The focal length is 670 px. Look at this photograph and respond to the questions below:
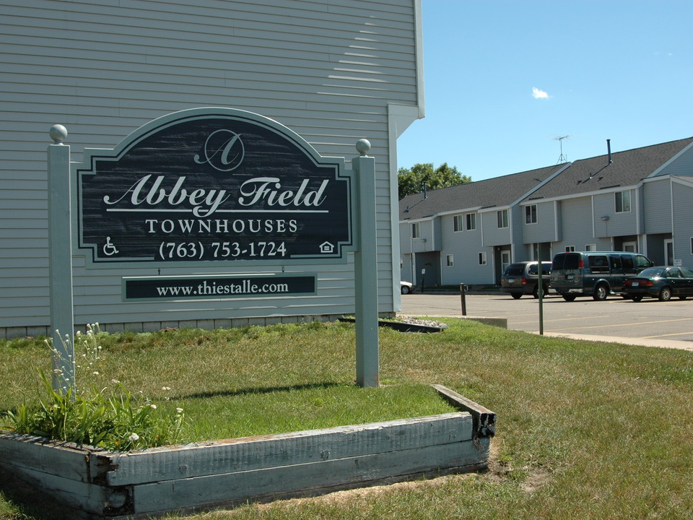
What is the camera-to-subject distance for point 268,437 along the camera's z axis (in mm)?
4516

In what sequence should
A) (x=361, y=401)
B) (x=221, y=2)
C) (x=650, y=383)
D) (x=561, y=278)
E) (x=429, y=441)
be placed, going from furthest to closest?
(x=561, y=278), (x=221, y=2), (x=650, y=383), (x=361, y=401), (x=429, y=441)

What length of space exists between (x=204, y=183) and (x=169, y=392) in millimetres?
2053

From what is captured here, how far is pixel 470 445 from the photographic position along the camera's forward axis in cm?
511

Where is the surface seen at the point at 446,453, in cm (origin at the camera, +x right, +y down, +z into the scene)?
(75, 146, 503)

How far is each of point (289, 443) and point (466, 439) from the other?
4.73 feet

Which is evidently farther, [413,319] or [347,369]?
[413,319]

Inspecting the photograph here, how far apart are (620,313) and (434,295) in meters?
20.5

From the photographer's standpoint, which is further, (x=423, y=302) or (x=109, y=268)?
(x=423, y=302)

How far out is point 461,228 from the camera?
165ft

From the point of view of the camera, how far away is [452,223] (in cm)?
5139

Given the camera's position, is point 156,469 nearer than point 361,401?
Yes

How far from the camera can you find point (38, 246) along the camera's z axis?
424 inches

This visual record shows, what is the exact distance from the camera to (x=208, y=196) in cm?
637

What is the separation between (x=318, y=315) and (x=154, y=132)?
6.58 meters

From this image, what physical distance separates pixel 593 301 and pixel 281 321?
1967cm

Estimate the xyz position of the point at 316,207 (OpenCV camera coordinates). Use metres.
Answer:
(-0.31, -0.53, 6.79)

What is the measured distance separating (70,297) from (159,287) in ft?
2.80

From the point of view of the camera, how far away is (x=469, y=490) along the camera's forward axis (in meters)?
4.70

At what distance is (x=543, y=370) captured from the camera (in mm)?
7707

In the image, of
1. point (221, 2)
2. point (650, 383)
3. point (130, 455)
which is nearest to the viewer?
point (130, 455)

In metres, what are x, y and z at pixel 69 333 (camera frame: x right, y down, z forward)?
(-2.33, 0.62, 5.55)

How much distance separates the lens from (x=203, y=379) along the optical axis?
7282mm
